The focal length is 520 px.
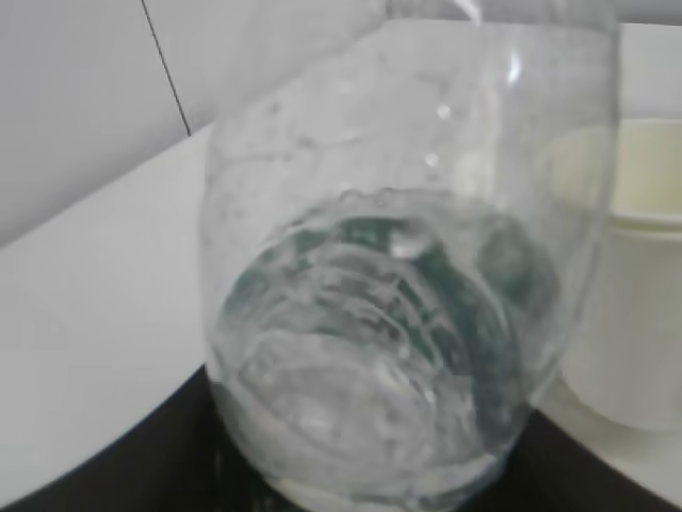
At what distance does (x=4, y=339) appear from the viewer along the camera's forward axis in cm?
22.5

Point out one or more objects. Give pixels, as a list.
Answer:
- paper cup (629, 268)
- bottle (405, 268)

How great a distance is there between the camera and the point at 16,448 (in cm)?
18.5

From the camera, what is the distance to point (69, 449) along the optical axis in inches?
7.27

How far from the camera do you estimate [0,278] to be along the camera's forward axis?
259 millimetres

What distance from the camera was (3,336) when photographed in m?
0.23

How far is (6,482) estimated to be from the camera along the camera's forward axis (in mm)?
174

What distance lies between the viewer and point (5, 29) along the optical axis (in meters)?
0.30
